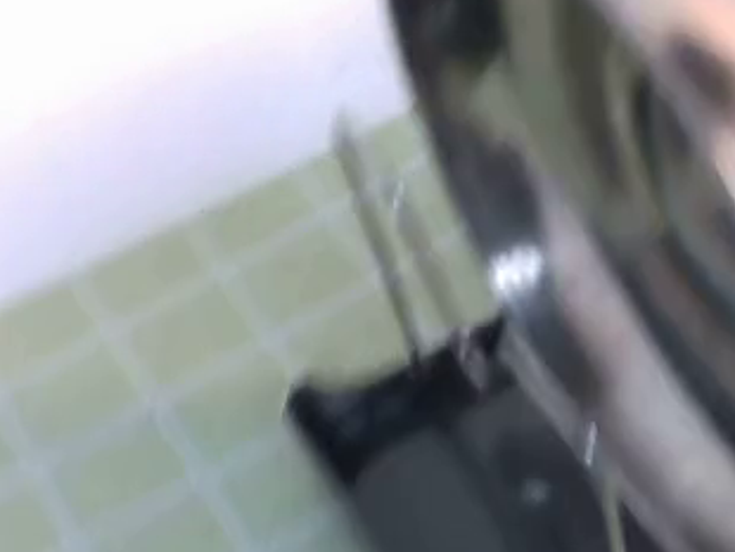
Operator: Give the depth of the lid located at (688, 339) relative to the camera. Use centimeters.
Robot: 40.9cm.
Operator: What's the spatial distance between the lid located at (688, 339) and the spot at pixel (363, 169)? Use centimeters.
Robot: About 20.9cm apart.
Operator: Would you say the spot at pixel (646, 136) or the spot at pixel (77, 456) is farther from the camera?
Robot: The spot at pixel (77, 456), I'd say.
Operator: Of the spot at pixel (3, 185) and the spot at pixel (577, 287), which lies nearer to the camera?
Robot: I'd say the spot at pixel (577, 287).
